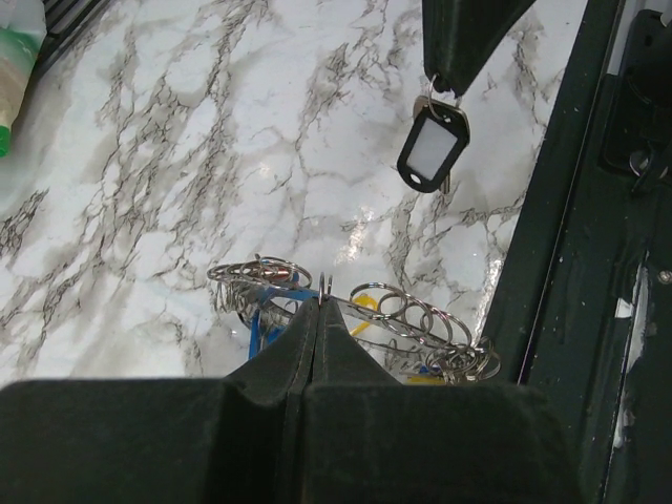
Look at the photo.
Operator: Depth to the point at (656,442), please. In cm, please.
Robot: 26.6cm
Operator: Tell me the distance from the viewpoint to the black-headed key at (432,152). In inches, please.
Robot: 6.3in
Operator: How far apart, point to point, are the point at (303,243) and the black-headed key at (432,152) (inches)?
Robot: 7.2in
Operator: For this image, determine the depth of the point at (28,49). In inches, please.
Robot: 14.4in
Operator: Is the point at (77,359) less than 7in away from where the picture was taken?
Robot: no
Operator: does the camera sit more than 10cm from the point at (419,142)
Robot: yes
